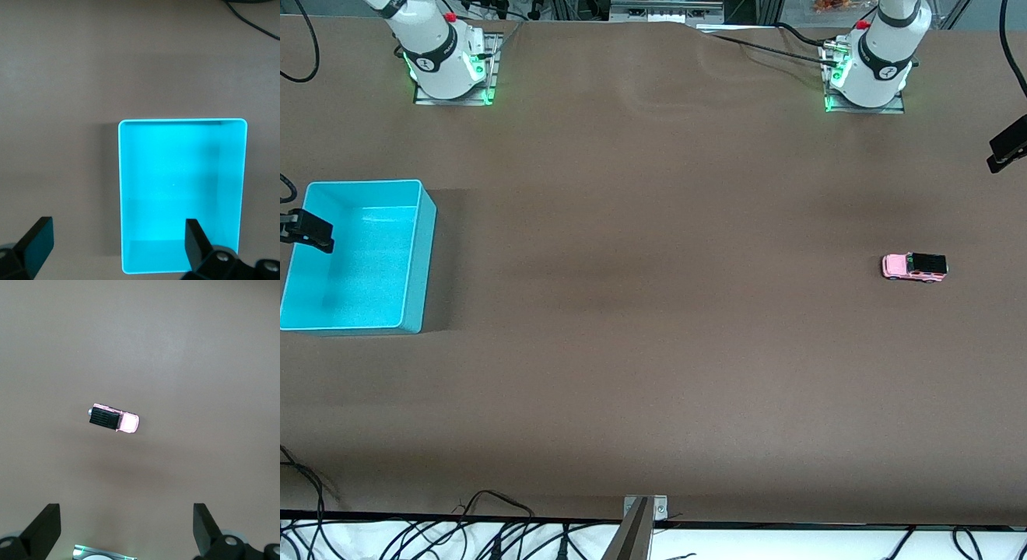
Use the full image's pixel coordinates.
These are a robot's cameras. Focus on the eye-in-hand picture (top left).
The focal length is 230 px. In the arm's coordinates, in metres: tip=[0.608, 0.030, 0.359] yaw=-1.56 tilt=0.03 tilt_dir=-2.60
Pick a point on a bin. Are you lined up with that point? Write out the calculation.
Bin: pixel (183, 195)
Where the gripper would land: (127, 145)
Offset right in the image ≈ 0.133 m
Offset up in the image ≈ -0.124 m
Image right, in the arm's axes = (cos(yaw), sin(yaw)) = (cos(-1.56), sin(-1.56)) = (0.011, -1.000)
Image up, in the arm's axes = (-sin(yaw), cos(yaw)) = (1.000, 0.011)
Move = offset right × image right + offset up × image up = 0.133 × (0.011, -1.000) + (-0.124) × (1.000, 0.011) = (-0.123, -0.134) m
Target = tip + move = (0.608, 0.030) + (-0.123, -0.134) = (0.485, -0.104) m
Distance to move = √((-0.123)² + (-0.134)²) = 0.182 m
Lined up (within 0.02 m)? 0.182 ≥ 0.02, so no
